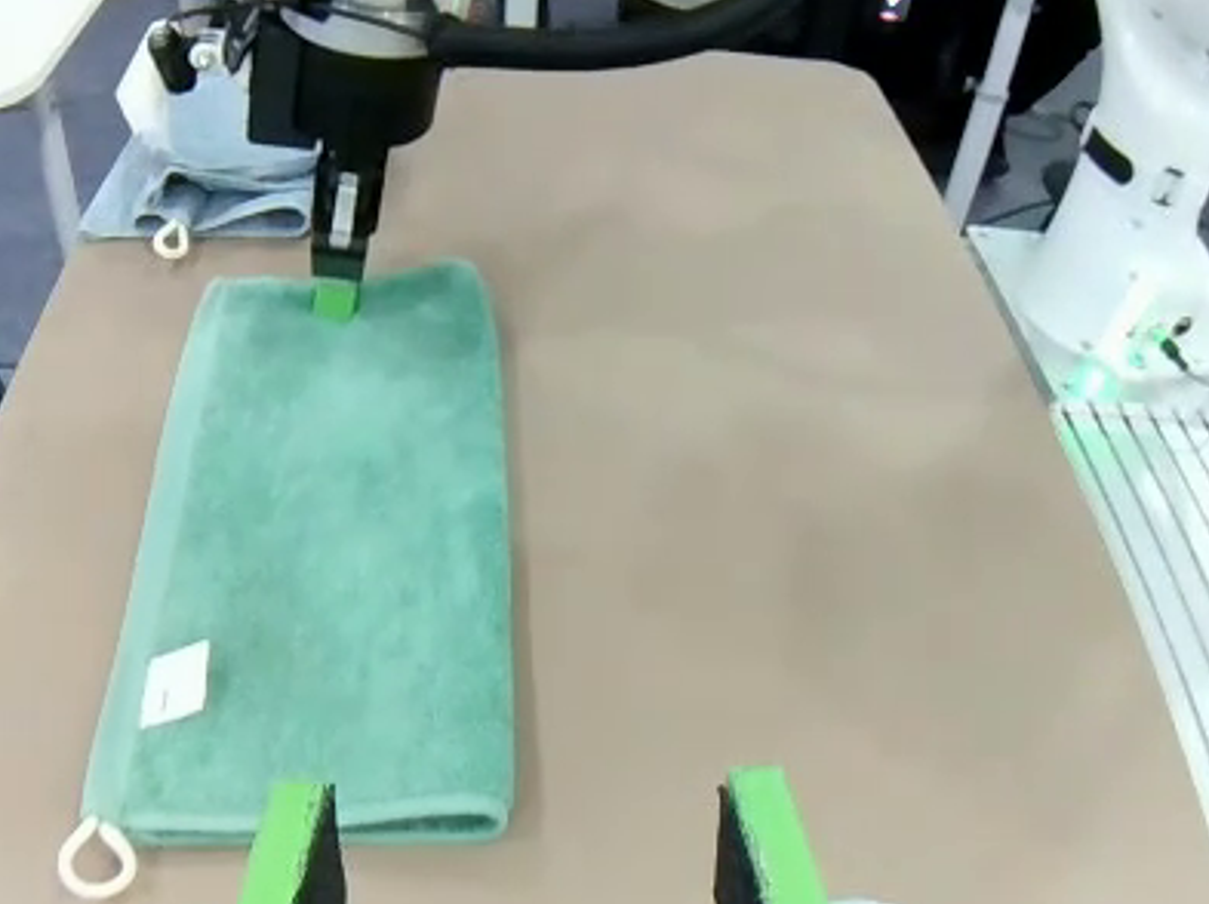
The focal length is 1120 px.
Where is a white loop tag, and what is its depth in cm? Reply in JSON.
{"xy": [90, 828], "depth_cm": 41.2}
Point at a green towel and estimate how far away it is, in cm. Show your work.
Position in the image: (324, 527)
Edge pixels: (139, 557), (505, 552)
Span in pixels = √((505 − 139)² + (557 − 552)²) = 366 px
True span ≈ 17.3 cm
Depth = focal length × true span ÷ span in pixels = 1120 × 17.3 ÷ 366 = 52.9 cm
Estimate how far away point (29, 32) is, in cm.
91.9
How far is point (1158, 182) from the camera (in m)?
0.73
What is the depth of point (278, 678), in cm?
46.6
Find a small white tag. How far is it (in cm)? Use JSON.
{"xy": [173, 684], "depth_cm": 46.1}
